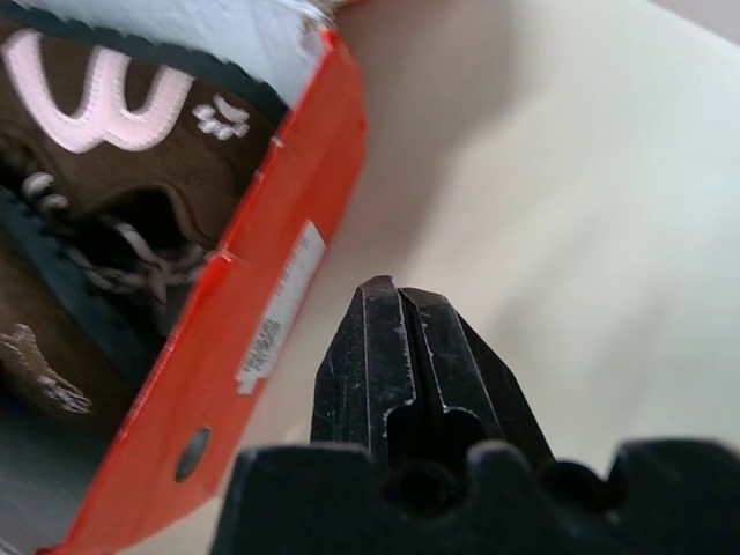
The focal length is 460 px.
(1) Tell me: the point at (x=172, y=45) or the point at (x=517, y=64), which is nearer the camera?
Solution: The point at (x=172, y=45)
(2) Report the depth value at the red side wall at pixel (x=265, y=335).
Solution: 0.146 m
(3) If I drew a straight line from the red side wall at pixel (x=265, y=335) to the point at (x=207, y=434), how long would it be?
Solution: 0.033 m
(4) Can you tell how far the point at (x=158, y=175) is from the camera?
Solution: 0.151 m
(5) Could you estimate how far the point at (x=67, y=389) is from the camera?
Solution: 0.135 m
